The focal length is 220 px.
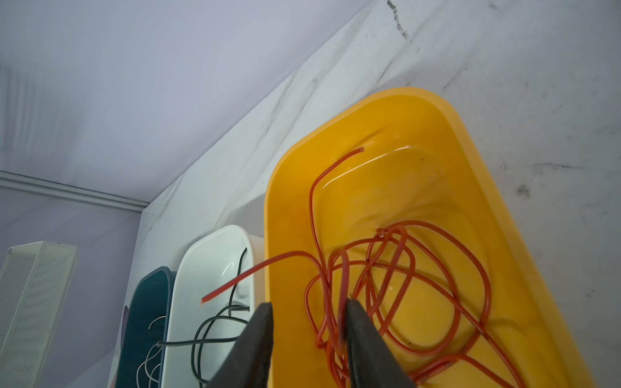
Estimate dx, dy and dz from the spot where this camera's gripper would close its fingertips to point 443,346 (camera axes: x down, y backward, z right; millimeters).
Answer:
(49, -52, 93)

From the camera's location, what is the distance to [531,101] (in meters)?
0.153

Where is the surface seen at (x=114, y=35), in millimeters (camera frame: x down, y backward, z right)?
(-201, -307, -270)

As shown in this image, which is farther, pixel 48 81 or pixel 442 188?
pixel 48 81

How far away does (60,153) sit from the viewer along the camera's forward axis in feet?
1.644

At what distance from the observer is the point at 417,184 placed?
0.184m

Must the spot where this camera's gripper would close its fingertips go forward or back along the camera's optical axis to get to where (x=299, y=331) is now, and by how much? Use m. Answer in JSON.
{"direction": "forward", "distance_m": 0.085}

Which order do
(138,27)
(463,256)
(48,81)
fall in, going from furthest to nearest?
(48,81) > (138,27) > (463,256)

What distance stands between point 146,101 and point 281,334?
1.468 feet

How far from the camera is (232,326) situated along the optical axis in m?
0.285

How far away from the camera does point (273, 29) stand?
32.2 centimetres

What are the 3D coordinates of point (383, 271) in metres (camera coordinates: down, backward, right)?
(0.066, -0.183, 0.064)

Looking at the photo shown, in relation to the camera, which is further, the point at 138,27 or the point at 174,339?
the point at 138,27

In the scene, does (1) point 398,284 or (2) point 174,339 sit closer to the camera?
(1) point 398,284

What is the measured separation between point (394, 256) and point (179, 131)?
492 mm

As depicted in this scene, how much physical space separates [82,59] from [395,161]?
0.471 m

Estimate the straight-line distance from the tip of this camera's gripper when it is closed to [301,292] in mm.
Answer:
107

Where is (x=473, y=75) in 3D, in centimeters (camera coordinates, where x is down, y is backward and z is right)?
(-8.7, -18.1, 13.8)

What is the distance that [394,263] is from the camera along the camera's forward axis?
0.175 m

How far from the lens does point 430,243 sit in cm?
16.6

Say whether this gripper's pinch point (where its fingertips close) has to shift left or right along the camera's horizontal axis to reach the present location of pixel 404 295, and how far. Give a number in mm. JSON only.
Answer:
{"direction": "right", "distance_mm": 77}

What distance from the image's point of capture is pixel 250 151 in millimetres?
376

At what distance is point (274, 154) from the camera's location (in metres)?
0.332

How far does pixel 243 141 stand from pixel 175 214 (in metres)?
0.269

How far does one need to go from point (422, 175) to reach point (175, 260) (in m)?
0.488

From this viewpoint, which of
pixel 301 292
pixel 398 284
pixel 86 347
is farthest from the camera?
pixel 86 347

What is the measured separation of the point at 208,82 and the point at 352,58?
0.839 ft
